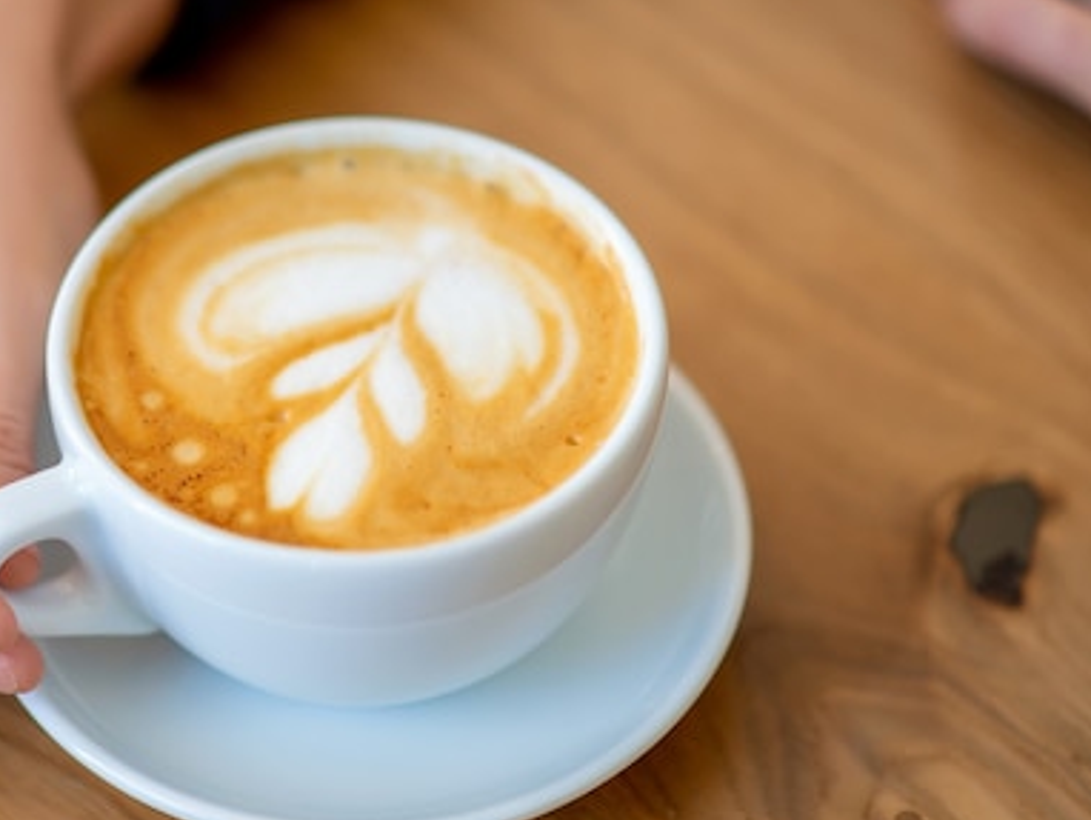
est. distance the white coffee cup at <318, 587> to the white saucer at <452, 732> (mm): 51
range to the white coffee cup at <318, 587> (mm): 437
